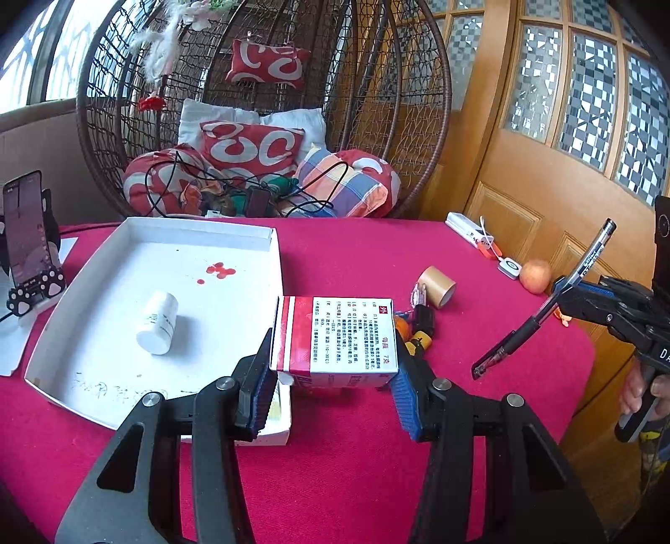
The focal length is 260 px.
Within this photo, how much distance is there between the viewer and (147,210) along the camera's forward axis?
0.39m

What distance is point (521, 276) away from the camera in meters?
0.51

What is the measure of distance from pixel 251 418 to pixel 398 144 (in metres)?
0.89

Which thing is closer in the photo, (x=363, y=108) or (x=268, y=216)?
(x=268, y=216)

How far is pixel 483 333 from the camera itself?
34.7 centimetres

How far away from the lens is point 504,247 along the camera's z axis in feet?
2.08

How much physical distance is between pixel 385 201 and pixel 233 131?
0.58m

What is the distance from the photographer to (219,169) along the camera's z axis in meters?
0.72

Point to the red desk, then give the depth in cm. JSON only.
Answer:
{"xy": [356, 469], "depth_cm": 17.0}

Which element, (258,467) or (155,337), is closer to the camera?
(258,467)

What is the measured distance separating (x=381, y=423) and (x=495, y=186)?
73.9 cm

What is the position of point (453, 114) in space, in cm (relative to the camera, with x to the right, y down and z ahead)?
(40.6, -53.5, 67.4)

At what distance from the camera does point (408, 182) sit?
28.06 inches

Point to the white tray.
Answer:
(268, 247)

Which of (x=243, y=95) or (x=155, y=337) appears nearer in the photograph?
(x=155, y=337)

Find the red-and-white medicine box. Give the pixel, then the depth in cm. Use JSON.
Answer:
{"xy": [335, 335], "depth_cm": 9.7}

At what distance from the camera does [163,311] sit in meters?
0.21

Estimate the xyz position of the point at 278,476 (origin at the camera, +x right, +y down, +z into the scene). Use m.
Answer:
(-0.042, 0.158, 0.152)

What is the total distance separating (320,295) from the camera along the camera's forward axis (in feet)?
1.14
